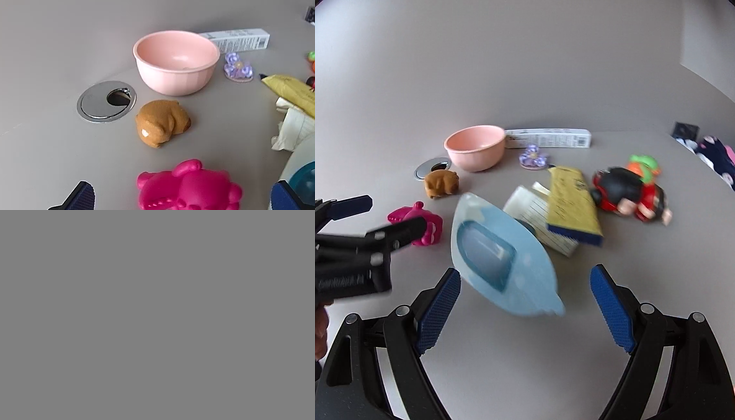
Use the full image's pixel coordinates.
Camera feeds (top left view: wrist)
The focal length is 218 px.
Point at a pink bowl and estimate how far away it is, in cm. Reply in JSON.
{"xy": [175, 62], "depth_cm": 26.0}
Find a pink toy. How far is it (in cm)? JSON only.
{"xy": [189, 192], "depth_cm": 12.1}
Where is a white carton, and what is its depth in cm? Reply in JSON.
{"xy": [238, 39], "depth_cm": 30.2}
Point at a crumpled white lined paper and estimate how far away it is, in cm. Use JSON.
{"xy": [295, 129], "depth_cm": 18.4}
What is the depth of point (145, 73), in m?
0.21
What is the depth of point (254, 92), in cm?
25.7
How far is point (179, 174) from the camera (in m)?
0.13
